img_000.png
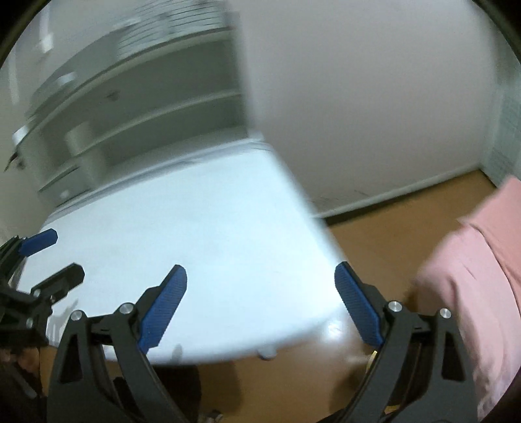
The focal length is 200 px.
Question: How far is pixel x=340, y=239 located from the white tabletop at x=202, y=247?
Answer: Approximately 928 mm.

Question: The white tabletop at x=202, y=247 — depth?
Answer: Close to 244 mm.

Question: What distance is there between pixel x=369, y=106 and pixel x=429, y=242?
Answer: approx 884 mm

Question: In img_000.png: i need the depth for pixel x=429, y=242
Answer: It's roughly 895 mm from the lens.

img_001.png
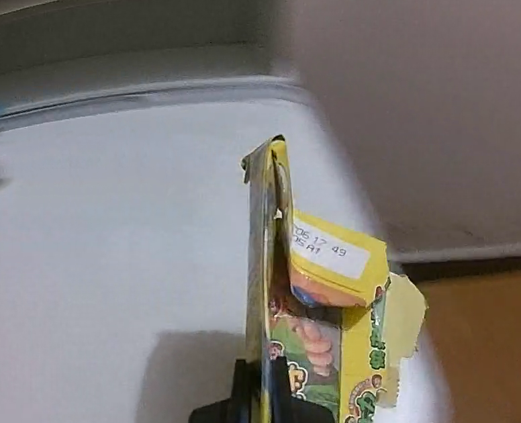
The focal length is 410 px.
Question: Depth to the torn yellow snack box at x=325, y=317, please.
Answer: 134 mm or so.

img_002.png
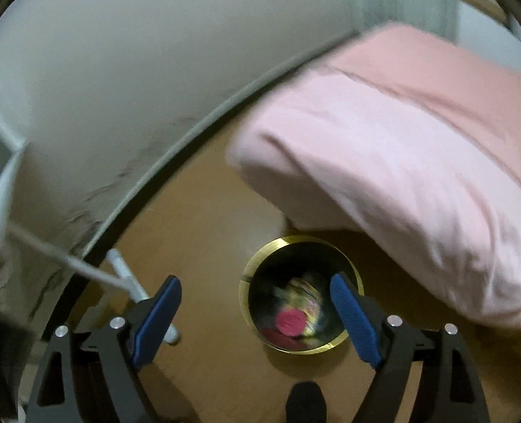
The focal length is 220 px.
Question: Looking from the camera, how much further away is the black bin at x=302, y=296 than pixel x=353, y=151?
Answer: Approximately 273 mm.

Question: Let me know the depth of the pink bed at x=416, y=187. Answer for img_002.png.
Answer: Around 264 mm.

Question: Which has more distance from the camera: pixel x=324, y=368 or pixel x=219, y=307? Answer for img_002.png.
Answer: The more distant is pixel x=219, y=307.

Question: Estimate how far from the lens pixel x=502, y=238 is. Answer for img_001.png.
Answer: The camera is 1046 mm from pixel x=502, y=238.

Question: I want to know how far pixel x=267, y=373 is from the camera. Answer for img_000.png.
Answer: Roughly 591 mm from the viewpoint.

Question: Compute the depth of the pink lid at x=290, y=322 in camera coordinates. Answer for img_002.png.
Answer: It's 546 mm away.

